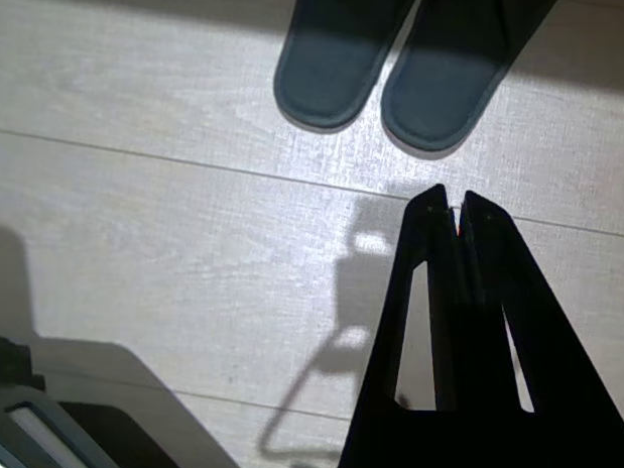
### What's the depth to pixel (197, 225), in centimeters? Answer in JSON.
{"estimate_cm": 57.7}

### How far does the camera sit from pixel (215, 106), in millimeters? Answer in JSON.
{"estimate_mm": 575}

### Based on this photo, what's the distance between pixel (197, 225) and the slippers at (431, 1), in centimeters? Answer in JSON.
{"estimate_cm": 27.5}

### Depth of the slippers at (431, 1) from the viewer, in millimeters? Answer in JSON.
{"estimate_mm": 531}

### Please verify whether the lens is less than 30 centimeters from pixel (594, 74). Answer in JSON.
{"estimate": false}

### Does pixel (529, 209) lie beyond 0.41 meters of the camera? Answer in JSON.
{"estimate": true}

